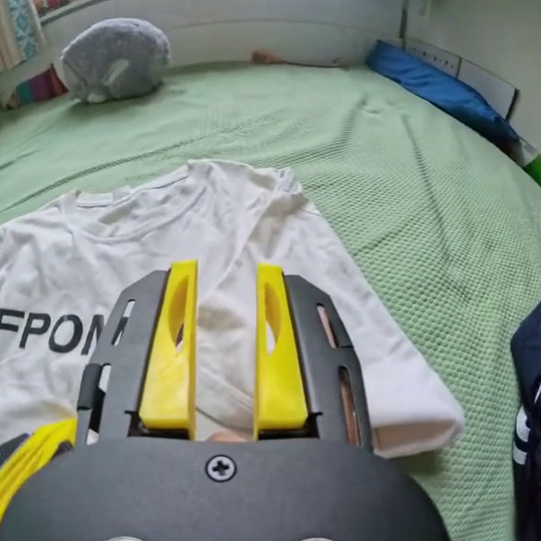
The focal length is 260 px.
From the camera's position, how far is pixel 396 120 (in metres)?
0.521

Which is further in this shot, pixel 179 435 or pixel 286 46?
pixel 286 46

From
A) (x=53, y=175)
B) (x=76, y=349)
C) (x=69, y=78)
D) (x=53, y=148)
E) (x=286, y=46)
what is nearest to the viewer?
(x=76, y=349)

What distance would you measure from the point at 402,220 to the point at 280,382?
294 millimetres

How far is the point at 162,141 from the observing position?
0.437 m

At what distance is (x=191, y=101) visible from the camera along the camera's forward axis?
59.3 cm

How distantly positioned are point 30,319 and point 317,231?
33.7 cm

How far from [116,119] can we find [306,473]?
790 mm

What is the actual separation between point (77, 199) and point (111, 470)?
1.335ft

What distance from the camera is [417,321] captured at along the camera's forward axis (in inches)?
8.55

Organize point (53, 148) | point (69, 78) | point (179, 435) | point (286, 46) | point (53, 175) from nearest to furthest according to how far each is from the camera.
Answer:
point (179, 435)
point (53, 175)
point (53, 148)
point (69, 78)
point (286, 46)

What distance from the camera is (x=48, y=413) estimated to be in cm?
15.3

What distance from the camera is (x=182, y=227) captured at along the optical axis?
0.927 ft

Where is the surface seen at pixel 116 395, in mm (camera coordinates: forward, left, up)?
(57, 41, -34)

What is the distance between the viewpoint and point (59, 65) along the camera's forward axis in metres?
0.719

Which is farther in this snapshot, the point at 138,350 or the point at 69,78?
the point at 69,78

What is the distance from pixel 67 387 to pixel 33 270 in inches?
6.14

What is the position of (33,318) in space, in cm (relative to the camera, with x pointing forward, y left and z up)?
(20.0, 25.5, -5.4)

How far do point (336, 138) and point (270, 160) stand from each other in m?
0.155

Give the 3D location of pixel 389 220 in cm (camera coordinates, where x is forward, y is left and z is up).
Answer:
(29.7, -14.5, 6.0)

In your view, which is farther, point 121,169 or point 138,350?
point 121,169

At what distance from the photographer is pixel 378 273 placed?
0.249m

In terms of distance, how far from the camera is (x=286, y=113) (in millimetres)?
508
